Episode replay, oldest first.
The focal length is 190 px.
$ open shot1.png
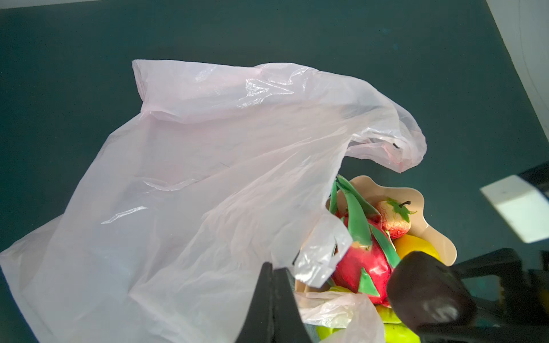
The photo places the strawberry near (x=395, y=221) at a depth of 28.4 cm.
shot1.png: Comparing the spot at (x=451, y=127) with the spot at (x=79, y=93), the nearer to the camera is the spot at (x=79, y=93).
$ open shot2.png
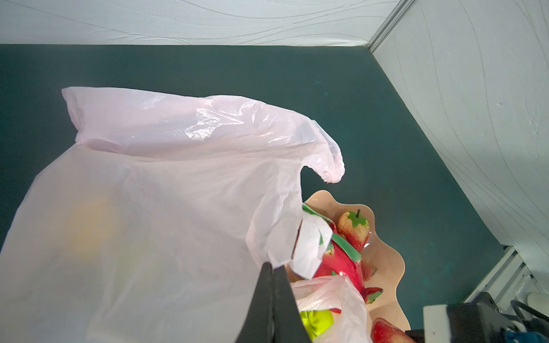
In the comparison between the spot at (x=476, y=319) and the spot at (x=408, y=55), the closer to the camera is the spot at (x=476, y=319).
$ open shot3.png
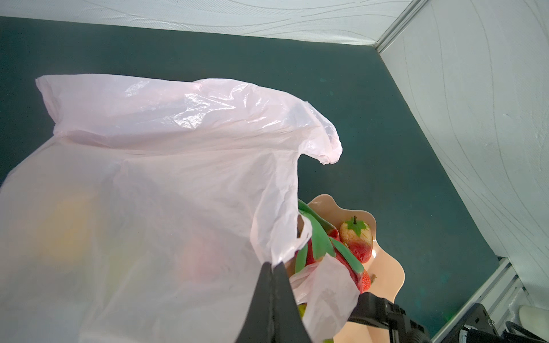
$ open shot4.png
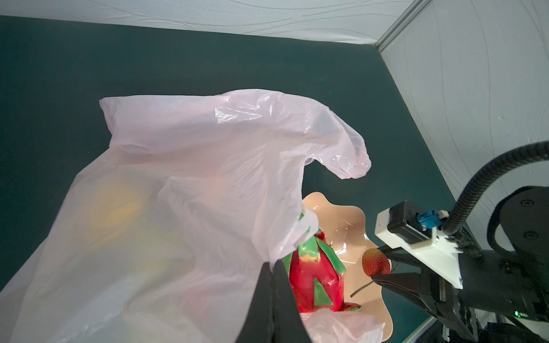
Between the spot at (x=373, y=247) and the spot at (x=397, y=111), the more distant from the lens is the spot at (x=397, y=111).
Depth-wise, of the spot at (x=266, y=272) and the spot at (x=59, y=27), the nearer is the spot at (x=266, y=272).
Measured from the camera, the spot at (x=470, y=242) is 19.9 cm away.
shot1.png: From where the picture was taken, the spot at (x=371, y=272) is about 24.6 cm away.
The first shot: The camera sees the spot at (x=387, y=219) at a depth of 28.6 cm.
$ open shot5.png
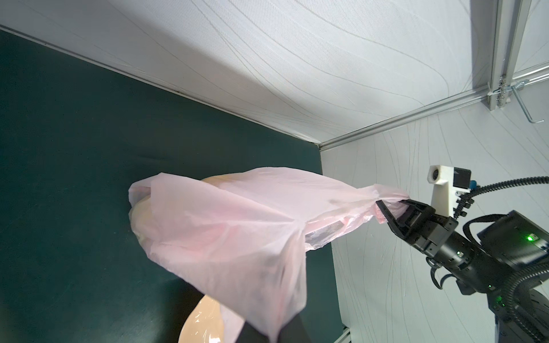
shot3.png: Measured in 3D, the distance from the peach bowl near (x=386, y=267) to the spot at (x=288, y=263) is 22.1 cm.
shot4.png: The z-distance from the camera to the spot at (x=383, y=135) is 54.6 cm.
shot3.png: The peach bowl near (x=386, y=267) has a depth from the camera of 34.0 cm.
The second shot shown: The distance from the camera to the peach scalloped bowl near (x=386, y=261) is 35.2 cm.
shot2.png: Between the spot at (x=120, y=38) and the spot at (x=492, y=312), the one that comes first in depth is the spot at (x=492, y=312).
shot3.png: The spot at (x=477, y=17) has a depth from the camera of 49.0 cm.
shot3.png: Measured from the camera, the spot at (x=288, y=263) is 23.1 cm away.
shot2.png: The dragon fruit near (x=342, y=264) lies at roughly 27.0 cm from the camera.
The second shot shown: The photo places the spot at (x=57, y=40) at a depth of 36.0 cm.
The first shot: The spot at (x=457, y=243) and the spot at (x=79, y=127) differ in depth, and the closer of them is the spot at (x=79, y=127).
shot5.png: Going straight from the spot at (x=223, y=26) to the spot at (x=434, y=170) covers 44.2 cm.
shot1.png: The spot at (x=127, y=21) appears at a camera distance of 34.3 cm.
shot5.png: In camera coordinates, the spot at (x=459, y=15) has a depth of 35.4 cm.
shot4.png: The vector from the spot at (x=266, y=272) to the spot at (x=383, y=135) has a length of 57.5 cm.
